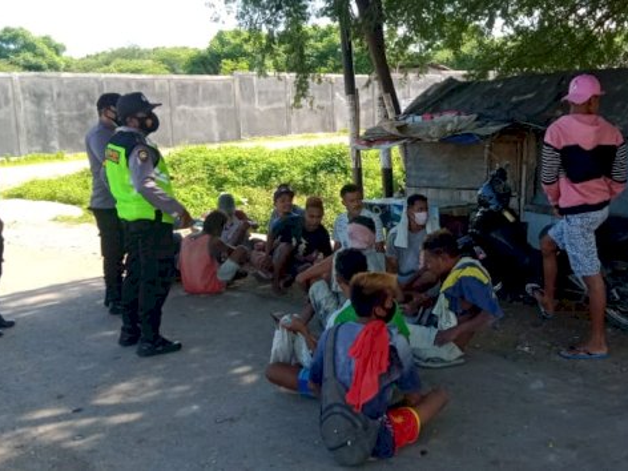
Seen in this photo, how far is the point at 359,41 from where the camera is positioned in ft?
32.2

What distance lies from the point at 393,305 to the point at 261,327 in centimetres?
273

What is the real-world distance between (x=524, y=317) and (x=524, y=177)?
232cm

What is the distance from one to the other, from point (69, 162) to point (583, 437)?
20.8 meters

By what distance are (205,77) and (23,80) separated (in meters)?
6.32

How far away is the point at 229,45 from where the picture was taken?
4888cm

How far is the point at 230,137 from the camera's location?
29965 millimetres

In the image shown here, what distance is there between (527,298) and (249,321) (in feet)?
7.68

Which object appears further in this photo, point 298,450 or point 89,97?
point 89,97

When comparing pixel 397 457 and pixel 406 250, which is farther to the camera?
pixel 406 250

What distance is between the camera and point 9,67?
52.9 metres

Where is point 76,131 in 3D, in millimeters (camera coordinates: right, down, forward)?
(-7638, -3378, 26442)

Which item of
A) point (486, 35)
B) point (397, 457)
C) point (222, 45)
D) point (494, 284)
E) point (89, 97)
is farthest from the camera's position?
point (222, 45)

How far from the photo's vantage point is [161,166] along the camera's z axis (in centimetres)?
577

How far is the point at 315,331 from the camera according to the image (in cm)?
615

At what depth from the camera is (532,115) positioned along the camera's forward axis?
791cm

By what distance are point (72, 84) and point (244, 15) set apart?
1805 centimetres

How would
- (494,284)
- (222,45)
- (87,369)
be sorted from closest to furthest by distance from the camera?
(87,369), (494,284), (222,45)

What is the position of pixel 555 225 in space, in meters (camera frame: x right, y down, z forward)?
(1.80, -0.07, 5.77)

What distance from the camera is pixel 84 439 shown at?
14.7 ft

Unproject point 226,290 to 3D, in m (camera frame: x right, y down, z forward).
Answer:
(-0.84, 0.53, 7.79)

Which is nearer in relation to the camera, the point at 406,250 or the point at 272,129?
the point at 406,250

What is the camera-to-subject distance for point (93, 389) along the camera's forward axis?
5.26 meters
